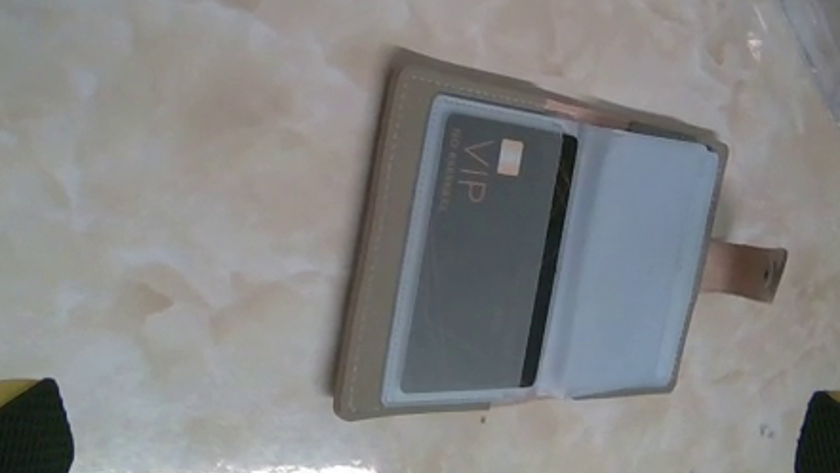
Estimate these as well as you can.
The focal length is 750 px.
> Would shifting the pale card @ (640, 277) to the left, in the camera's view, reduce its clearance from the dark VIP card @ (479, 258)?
yes
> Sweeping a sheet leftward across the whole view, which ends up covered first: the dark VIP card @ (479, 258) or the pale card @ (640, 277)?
the pale card
